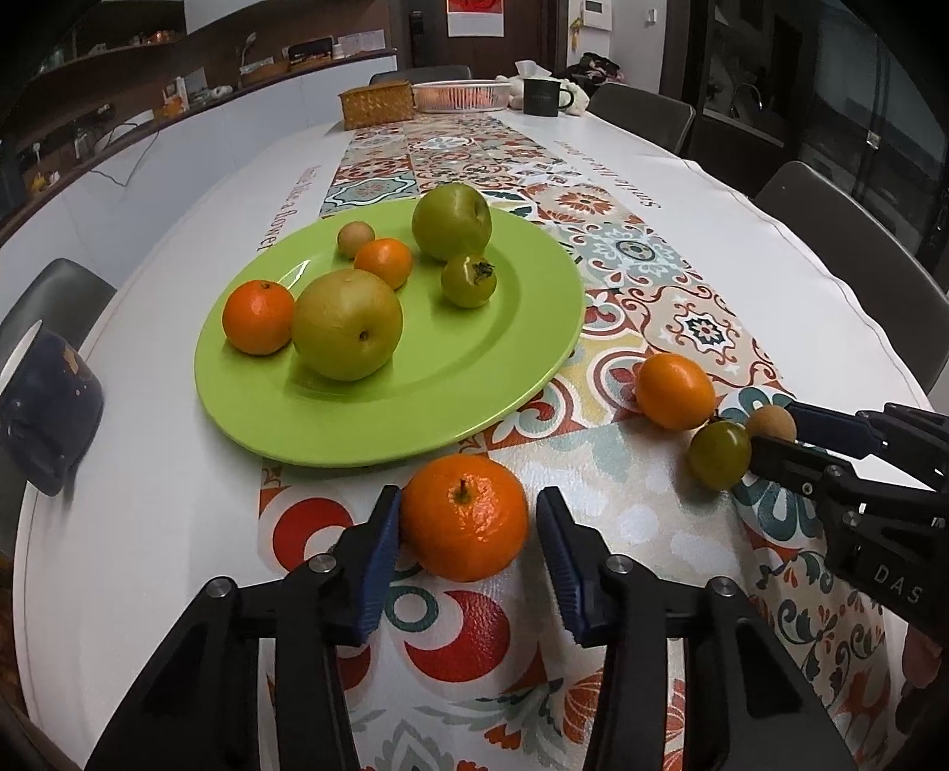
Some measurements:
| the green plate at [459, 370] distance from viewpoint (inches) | 6.2 |
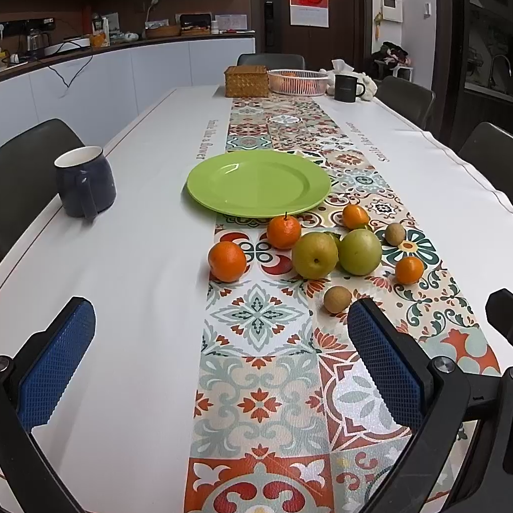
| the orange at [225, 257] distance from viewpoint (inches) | 11.8 |
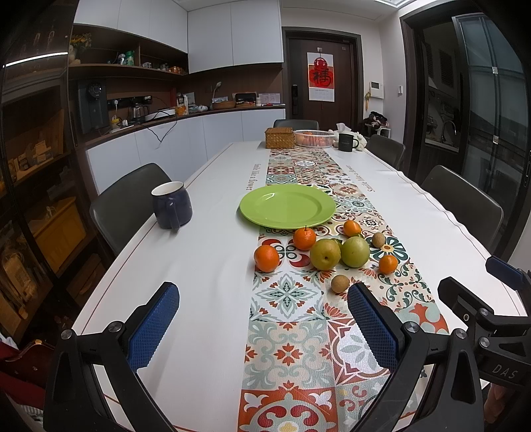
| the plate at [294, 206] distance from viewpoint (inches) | 19.2 |
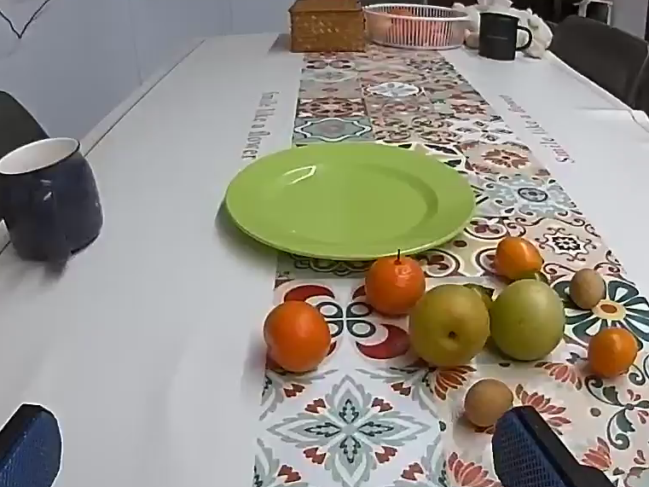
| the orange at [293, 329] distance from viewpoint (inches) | 11.6 |
